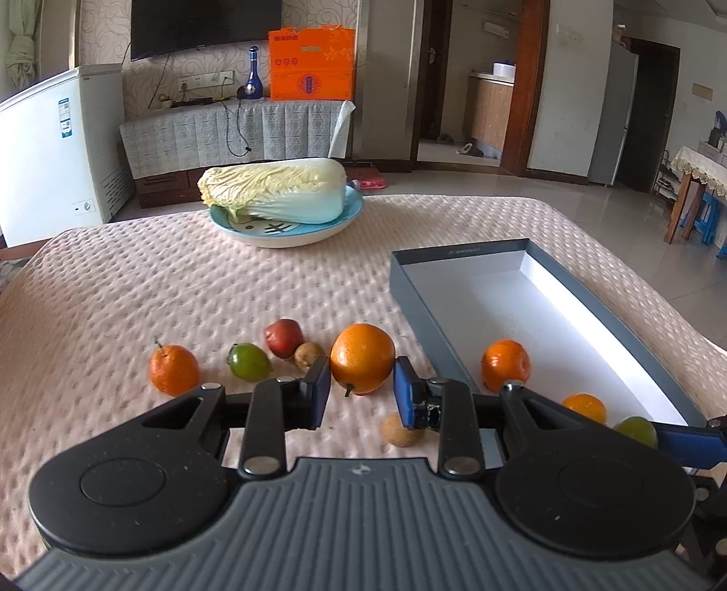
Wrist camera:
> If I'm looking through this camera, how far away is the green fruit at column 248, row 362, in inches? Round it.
about 9 in
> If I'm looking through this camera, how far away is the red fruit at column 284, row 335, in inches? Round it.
about 10 in
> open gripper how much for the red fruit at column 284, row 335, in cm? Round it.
about 3 cm
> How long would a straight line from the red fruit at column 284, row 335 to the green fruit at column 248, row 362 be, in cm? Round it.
about 3 cm
